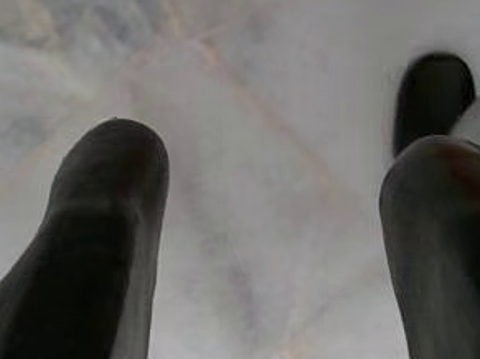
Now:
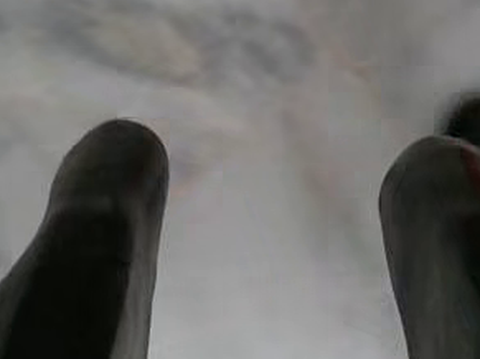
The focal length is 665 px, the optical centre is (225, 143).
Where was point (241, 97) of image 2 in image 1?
[93, 63]
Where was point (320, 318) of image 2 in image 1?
[165, 286]
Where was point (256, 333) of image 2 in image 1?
hidden
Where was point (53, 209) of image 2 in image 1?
on the gripper
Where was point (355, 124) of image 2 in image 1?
[203, 94]
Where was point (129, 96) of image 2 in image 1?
out of view
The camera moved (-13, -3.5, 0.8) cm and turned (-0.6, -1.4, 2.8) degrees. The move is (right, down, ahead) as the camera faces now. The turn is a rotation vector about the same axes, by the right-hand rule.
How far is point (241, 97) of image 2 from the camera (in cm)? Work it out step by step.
Same point in image 1: (93, 63)
Lens distortion: small
Without the rotation = (93, 63) rotated by (0.6, 1.4, -2.8) degrees = (106, 62)
Disparity in x = 106 - 241 = -135 px
Pixels from centre = 106 - 225 = -119 px
Depth = (focal length * move right - pixels from centre * move ahead) / disparity = (665 * (-13) - (-119) * 0.8) / (-135) = (-8645 - (-95.2)) / (-135) = -8549.8 / (-135) = 63.3 cm
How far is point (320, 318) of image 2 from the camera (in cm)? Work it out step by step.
Same point in image 1: (165, 286)
Lens distortion: small
Without the rotation = (165, 286) rotated by (0.6, 1.4, -2.8) degrees = (188, 281)
Disparity in x = 188 - 320 = -132 px
Pixels from centre = 188 - 225 = -37 px
Depth = (focal length * move right - pixels from centre * move ahead) / disparity = (665 * (-13) - (-37) * 0.8) / (-132) = (-8645 - (-29.6)) / (-132) = -8615.4 / (-132) = 65.3 cm
